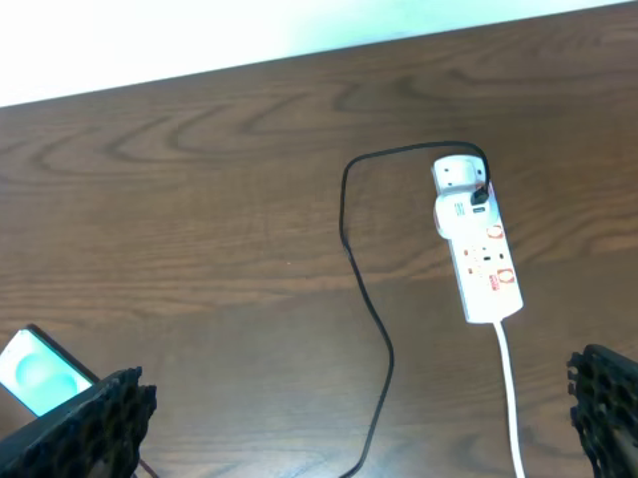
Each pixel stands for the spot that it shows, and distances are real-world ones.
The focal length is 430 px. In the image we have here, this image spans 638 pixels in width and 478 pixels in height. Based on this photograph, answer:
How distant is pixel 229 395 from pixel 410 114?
43.0 cm

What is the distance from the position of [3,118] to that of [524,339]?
31.38 inches

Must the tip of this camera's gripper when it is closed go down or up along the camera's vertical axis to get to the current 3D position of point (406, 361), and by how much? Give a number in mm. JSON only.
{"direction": "down", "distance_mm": 109}

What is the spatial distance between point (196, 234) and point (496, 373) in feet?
1.346

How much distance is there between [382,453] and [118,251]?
419mm

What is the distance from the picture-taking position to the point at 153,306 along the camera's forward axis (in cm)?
56.2

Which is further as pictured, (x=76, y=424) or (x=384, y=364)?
(x=384, y=364)

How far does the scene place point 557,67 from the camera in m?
0.575

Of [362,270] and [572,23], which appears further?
[572,23]

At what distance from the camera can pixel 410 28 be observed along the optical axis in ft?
1.998

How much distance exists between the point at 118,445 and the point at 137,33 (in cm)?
60.5

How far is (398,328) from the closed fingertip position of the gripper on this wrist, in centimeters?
43.2

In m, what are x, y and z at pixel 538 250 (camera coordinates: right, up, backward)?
(0.270, -0.014, -0.513)

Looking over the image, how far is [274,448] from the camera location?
1.627ft

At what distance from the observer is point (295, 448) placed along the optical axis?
49.3cm

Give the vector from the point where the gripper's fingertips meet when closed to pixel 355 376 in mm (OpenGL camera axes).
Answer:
(38, -127, -409)

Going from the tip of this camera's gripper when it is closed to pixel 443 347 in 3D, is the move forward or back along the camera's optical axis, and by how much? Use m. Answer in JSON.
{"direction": "forward", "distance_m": 0.404}

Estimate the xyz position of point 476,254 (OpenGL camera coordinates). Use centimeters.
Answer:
(18.5, -1.8, -49.5)

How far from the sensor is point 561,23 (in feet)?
1.941

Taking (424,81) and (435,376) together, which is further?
(424,81)

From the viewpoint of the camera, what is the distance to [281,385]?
513mm

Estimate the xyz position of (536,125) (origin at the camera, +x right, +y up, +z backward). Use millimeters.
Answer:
(290, 151, -556)

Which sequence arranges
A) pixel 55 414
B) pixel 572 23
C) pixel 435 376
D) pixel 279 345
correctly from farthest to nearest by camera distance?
pixel 572 23, pixel 279 345, pixel 435 376, pixel 55 414

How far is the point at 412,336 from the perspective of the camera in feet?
1.662

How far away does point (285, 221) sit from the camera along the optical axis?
56.8 cm

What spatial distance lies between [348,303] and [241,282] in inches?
5.48

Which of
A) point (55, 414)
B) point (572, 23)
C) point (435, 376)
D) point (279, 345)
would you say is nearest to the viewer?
point (55, 414)
